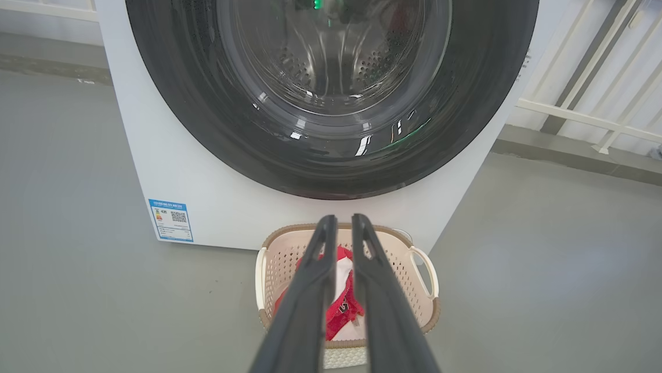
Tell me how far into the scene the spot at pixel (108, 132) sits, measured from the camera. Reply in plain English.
79.8 cm.
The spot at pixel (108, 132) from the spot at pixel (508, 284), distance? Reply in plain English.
About 118.5 cm.
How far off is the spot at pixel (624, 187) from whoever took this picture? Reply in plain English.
Its depth is about 136.5 cm.
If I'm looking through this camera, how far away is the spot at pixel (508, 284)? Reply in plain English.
Around 72.7 cm.
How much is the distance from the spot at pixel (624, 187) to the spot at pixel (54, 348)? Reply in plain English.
Approximately 221.6 cm.
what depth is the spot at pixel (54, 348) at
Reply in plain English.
It's 40.4 cm away.
